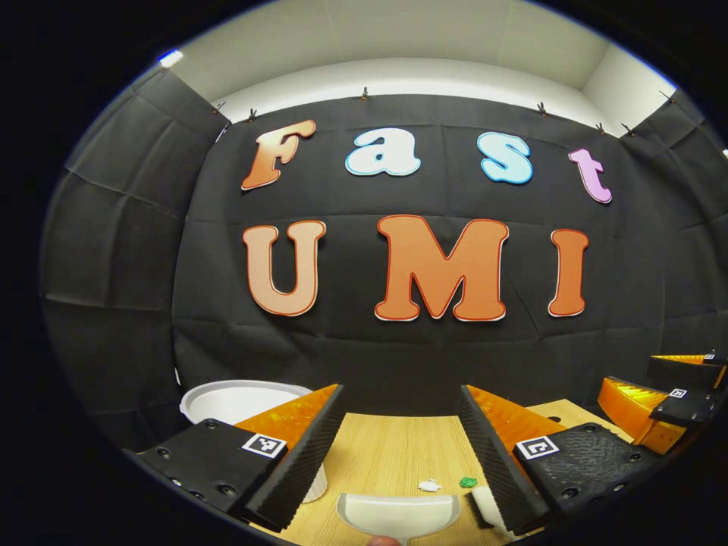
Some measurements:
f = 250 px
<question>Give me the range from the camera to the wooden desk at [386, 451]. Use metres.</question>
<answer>about 0.383 metres</answer>
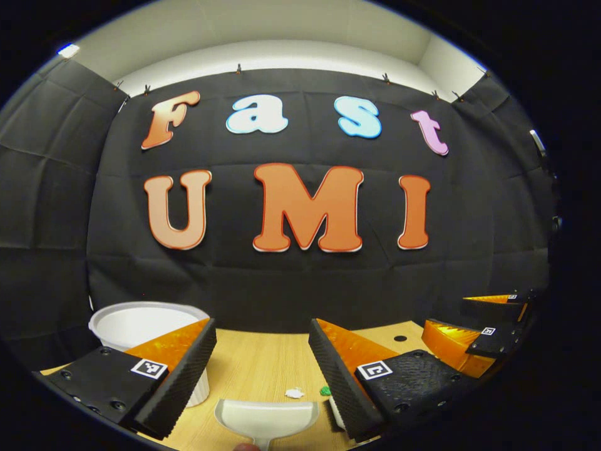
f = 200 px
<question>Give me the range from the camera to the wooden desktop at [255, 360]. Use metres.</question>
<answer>about 0.398 metres</answer>
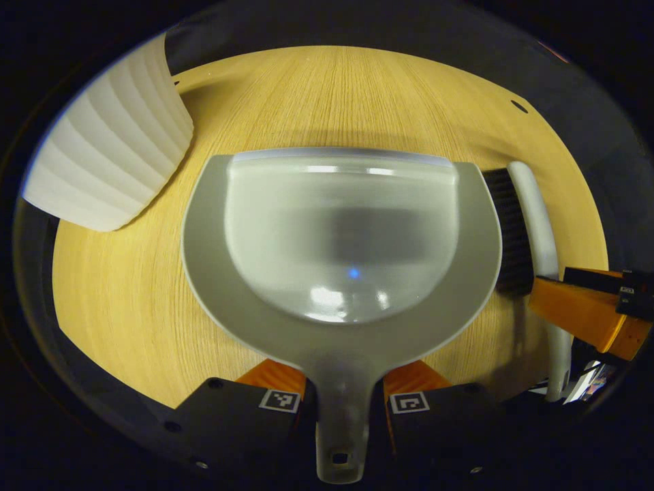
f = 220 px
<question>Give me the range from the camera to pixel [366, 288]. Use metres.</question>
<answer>about 0.145 metres</answer>
